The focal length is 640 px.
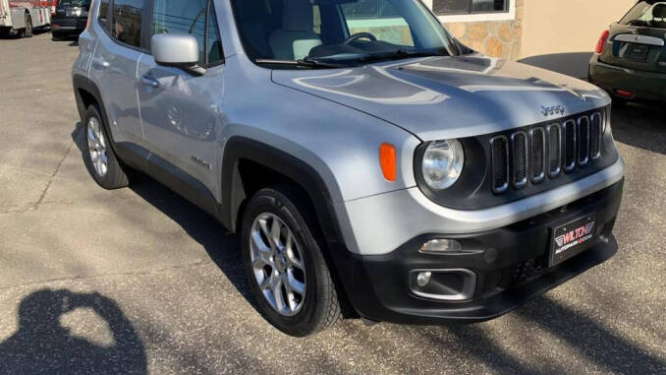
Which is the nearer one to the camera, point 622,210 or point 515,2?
point 622,210

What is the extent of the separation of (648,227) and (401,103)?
9.05 feet

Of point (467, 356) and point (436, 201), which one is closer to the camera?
point (436, 201)

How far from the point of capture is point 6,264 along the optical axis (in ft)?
13.6

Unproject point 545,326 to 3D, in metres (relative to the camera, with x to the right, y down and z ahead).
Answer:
(1.10, 0.71, 3.31)

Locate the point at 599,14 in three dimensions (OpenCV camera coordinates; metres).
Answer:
(4.89, -3.17, 11.67)

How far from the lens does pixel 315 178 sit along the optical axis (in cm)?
268

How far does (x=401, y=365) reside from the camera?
3.00 metres

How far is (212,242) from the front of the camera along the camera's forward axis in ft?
14.6

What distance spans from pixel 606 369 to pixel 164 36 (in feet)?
8.90

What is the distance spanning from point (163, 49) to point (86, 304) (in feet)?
4.86

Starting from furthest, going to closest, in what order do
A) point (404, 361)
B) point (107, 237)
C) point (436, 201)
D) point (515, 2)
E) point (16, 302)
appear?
point (515, 2) → point (107, 237) → point (16, 302) → point (404, 361) → point (436, 201)

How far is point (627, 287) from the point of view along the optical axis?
12.2 ft

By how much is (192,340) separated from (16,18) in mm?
22490

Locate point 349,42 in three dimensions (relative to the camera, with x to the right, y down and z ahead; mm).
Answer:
(96, -853, 3757)

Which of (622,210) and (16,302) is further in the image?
(622,210)

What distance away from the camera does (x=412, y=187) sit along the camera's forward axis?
8.33 ft

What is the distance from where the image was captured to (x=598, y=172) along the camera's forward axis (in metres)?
3.17

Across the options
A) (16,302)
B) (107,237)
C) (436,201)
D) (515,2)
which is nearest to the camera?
(436,201)

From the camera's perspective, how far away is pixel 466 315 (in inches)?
106

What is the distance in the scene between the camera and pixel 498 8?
1122cm

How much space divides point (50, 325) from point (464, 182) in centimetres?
229

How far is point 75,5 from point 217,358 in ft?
69.8
